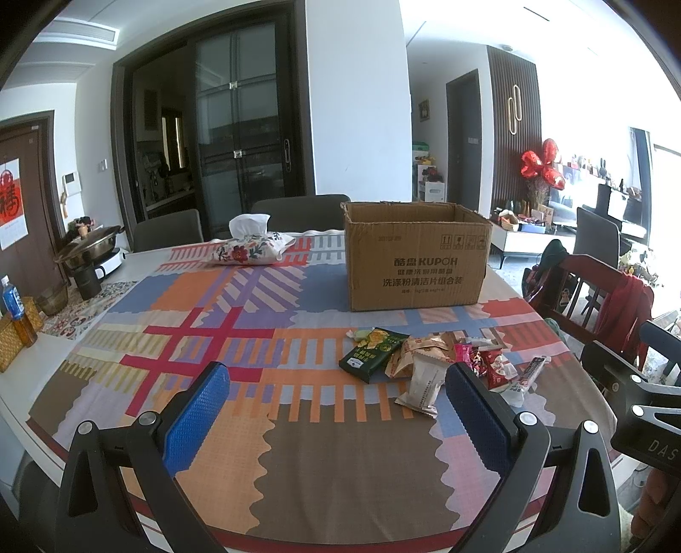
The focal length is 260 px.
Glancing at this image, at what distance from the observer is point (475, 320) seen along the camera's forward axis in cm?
38.6

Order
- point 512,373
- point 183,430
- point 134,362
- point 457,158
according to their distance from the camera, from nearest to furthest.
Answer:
point 183,430
point 512,373
point 134,362
point 457,158

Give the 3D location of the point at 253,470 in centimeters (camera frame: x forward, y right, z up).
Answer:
(20.1, -8.1, -17.6)

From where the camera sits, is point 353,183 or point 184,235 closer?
point 184,235

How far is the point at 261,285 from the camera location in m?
0.532

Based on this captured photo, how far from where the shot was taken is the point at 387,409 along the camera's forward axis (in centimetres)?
26.3

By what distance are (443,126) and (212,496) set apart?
415.3 centimetres

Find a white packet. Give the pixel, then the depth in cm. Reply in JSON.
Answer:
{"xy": [421, 385], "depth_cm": 25.0}

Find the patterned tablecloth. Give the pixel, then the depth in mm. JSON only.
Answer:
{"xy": [238, 340], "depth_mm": 378}

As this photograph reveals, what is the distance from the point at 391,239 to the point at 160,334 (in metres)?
0.424

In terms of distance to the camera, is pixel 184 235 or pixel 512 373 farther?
pixel 184 235

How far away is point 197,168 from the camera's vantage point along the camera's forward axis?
1.493 metres

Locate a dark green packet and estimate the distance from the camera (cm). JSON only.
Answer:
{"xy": [372, 353], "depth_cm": 31.4}

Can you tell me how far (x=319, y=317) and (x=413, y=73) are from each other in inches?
167.74

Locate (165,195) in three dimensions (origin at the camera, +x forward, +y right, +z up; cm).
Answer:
(263.8, -217.5, 119.3)

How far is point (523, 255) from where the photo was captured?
6.894 feet

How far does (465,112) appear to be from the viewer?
249.1 cm

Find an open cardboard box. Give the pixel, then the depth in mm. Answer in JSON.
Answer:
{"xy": [414, 259], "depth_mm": 379}

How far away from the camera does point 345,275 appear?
55.2 cm

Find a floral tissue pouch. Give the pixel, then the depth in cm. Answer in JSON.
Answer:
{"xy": [250, 246], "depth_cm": 60.6}

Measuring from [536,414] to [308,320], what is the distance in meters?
0.359

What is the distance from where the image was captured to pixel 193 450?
6.8 cm

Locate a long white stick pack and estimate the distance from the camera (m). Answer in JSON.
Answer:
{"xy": [529, 374], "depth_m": 0.251}
